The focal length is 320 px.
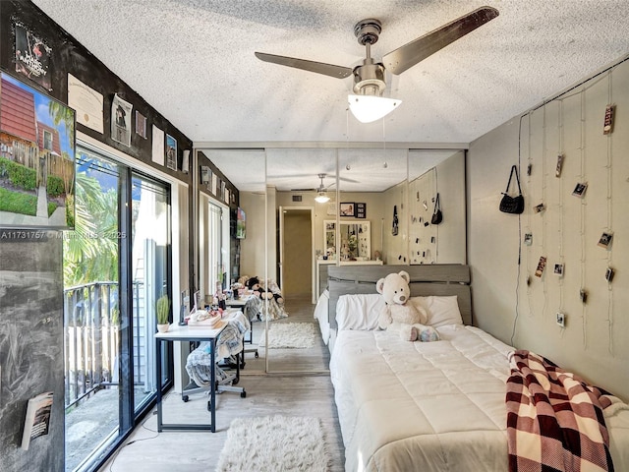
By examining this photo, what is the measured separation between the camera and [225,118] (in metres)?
2.68

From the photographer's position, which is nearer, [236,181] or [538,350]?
[538,350]

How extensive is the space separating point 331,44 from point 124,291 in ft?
7.04

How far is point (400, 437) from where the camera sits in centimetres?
142

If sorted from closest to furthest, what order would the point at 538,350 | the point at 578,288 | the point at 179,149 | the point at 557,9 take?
the point at 557,9
the point at 578,288
the point at 538,350
the point at 179,149

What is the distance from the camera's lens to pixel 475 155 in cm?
327

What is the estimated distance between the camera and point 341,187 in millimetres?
3557

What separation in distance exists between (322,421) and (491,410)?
1.29 m

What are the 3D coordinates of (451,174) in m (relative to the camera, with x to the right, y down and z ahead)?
(1.52, -0.68, 3.53)

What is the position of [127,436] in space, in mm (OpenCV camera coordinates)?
(-1338, 1429, 2270)

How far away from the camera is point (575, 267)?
2.08 meters

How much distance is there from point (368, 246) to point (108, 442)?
2805 millimetres

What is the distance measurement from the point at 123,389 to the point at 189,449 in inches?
25.6

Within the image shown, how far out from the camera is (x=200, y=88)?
7.02 feet

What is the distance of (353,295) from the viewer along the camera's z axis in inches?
126

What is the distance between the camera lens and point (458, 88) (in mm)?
2156

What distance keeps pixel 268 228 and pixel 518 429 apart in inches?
116

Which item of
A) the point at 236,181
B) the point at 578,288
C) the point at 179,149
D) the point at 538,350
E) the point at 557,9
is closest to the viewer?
the point at 557,9

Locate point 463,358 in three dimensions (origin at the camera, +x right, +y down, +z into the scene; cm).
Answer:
(109, 89, 232)

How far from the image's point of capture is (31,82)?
137cm

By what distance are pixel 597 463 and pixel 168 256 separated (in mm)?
3121

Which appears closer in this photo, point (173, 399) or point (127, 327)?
point (127, 327)

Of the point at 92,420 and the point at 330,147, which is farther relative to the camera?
the point at 330,147
